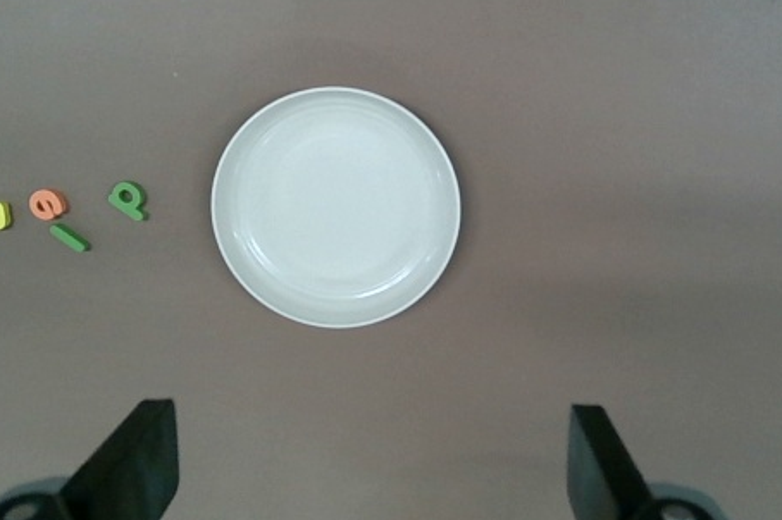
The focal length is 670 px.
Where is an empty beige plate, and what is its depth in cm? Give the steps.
Location: (336, 205)
Opposite edges: (211, 207), (460, 207)
Span in pixels = 460 − 211 = 249 px
True span ≈ 19.9 cm
Distance from the camera = focal length × true span ÷ span in pixels = 670 × 19.9 ÷ 249 = 53.5 cm
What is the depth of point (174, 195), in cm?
55.4
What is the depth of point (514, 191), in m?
0.553
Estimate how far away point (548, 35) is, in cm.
52.9
